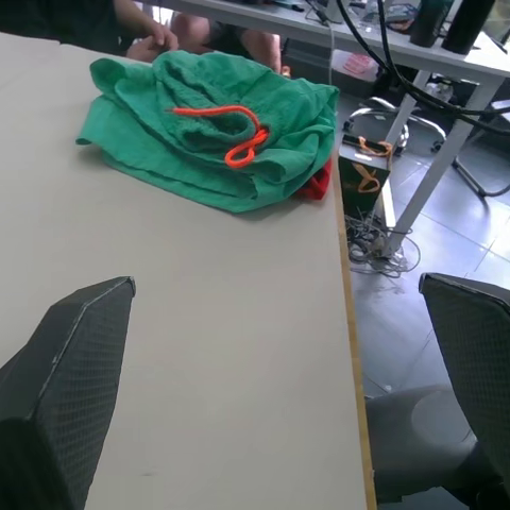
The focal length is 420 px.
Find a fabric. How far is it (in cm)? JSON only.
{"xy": [162, 148], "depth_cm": 39.8}
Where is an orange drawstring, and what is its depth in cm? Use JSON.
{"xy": [260, 135], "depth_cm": 38.7}
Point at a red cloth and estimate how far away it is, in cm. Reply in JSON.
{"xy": [312, 190], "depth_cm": 38.8}
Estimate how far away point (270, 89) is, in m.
0.457
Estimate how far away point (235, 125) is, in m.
0.407
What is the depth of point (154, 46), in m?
0.943
